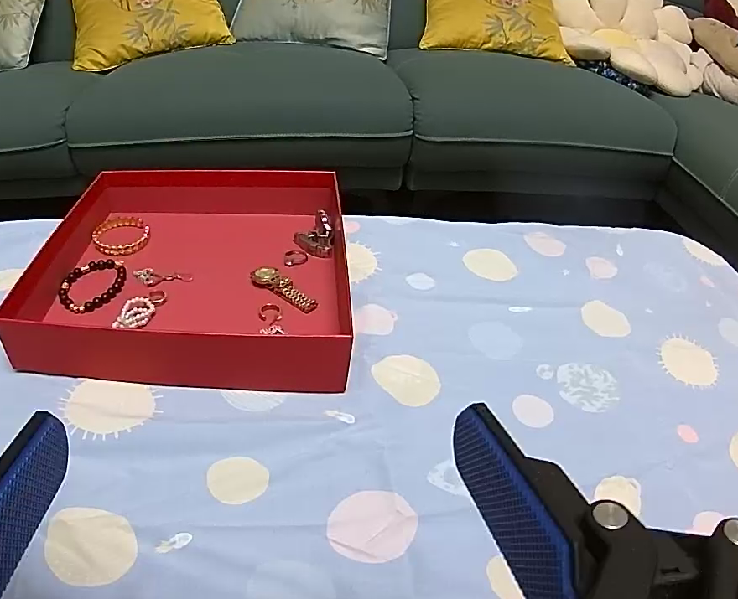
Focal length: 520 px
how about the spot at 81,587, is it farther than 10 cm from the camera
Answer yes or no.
Yes
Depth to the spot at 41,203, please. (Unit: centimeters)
Around 103.1 cm.
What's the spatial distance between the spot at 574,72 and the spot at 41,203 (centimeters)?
~136.5 cm
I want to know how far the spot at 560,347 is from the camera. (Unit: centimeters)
About 38.8 cm from the camera.
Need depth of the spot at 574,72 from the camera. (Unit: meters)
The camera is 1.153 m from the spot at 574,72.
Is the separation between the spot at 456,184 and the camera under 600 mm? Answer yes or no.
No
